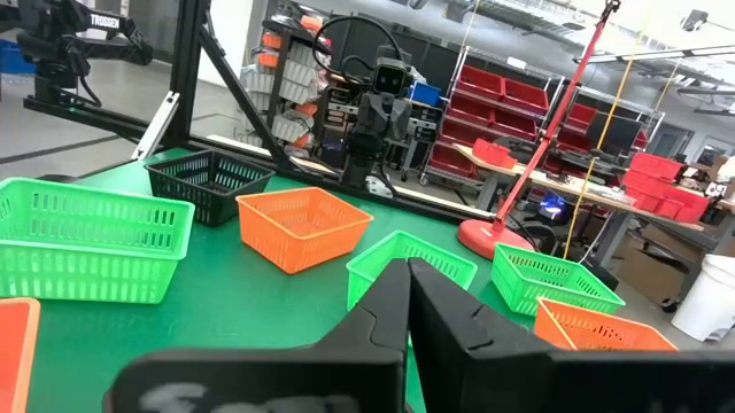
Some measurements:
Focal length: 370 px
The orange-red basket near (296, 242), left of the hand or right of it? Confirmed: left.
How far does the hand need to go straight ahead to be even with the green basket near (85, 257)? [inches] Around 6 inches to go.
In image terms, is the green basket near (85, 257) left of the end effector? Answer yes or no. Yes
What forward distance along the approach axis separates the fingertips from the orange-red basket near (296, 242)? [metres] It's 0.26 metres.
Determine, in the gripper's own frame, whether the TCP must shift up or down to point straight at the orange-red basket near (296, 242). Move the gripper down.
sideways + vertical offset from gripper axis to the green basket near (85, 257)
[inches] It's 9 inches left and 3 inches down.
